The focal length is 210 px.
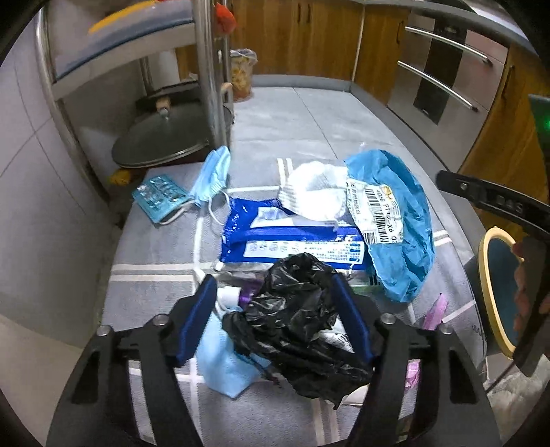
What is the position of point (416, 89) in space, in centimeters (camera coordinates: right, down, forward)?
(66.4, -62.7, 65.3)

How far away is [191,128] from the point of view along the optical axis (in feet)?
1.384

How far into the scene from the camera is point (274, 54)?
3.389ft

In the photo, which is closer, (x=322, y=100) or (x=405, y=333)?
(x=405, y=333)

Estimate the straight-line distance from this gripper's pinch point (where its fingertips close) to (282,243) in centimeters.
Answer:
7.2

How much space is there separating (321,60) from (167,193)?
1.411 metres

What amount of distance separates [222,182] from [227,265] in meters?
0.120

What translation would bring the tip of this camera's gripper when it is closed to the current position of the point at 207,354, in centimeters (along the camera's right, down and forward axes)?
(-5.5, 7.6, 2.1)

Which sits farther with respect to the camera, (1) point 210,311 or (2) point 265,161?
(2) point 265,161

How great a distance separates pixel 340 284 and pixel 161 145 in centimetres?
43.8

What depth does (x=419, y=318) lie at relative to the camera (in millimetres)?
192

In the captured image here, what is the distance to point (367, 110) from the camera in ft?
3.596

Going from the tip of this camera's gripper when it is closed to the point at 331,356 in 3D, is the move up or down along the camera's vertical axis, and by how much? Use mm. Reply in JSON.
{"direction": "down", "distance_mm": 33}

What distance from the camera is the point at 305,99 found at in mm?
1102

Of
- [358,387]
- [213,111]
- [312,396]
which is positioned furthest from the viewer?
[213,111]

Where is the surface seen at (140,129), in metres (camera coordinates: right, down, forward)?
(-0.351, -0.255, 0.440)

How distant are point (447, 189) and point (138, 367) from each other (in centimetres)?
34.9

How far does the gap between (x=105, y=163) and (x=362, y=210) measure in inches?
27.30

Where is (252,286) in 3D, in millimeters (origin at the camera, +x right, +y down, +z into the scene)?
(-20, 59, 199)

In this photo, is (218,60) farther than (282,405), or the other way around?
(218,60)

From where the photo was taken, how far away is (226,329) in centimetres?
10.8

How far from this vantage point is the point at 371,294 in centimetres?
21.2

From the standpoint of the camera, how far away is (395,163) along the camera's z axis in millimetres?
234

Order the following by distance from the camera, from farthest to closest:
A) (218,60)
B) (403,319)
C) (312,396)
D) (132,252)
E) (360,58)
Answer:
(360,58), (218,60), (132,252), (403,319), (312,396)

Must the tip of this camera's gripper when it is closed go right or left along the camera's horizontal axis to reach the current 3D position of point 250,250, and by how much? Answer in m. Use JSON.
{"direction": "left", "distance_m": 0.022}

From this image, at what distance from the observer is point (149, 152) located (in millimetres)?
372

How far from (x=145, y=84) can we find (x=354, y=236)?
3.165ft
